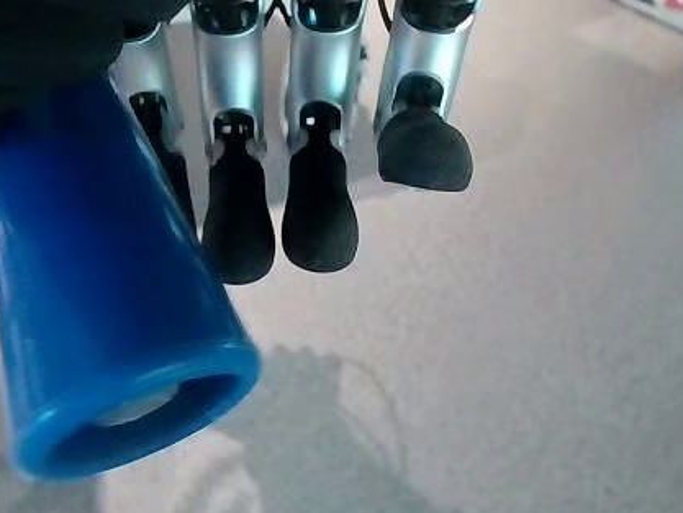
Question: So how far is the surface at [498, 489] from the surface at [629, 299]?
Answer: About 9.5 inches.

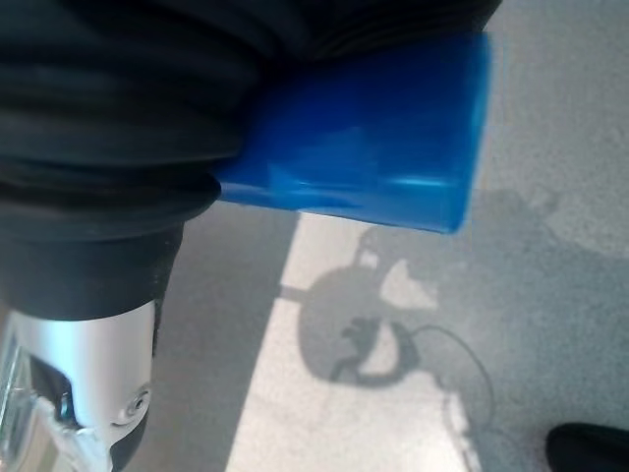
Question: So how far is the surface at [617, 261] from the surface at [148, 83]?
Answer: About 18.9 inches.

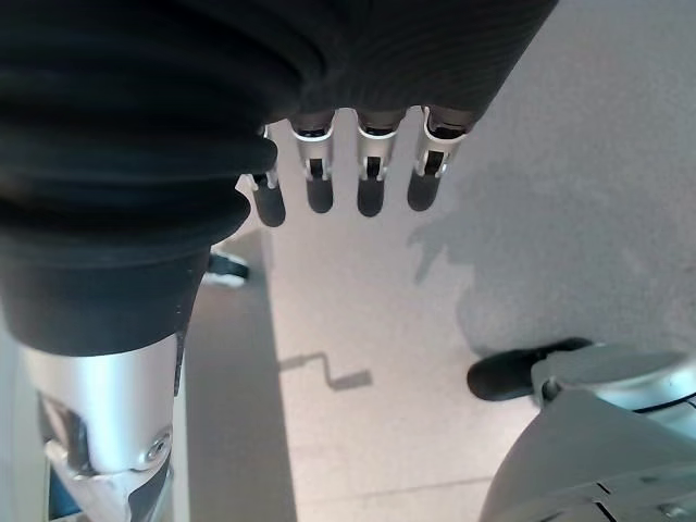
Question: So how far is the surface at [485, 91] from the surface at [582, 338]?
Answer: About 21.8 inches.

